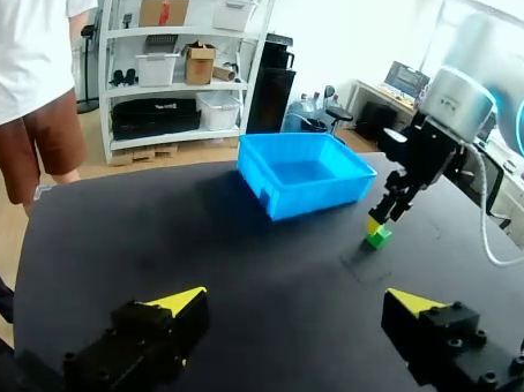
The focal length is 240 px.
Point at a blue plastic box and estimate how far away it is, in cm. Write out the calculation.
Location: (300, 174)
Endpoints: (244, 177), (376, 172)
Span in the image = √((376 - 244)² + (177 - 172)²) = 132 px
Physical span ≈ 25.6 cm
Depth = focal length × physical span / span in the image = 240 × 25.6 / 132 = 46.5 cm
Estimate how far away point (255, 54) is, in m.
1.517
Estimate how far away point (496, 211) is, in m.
1.335
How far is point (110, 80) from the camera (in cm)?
117.4
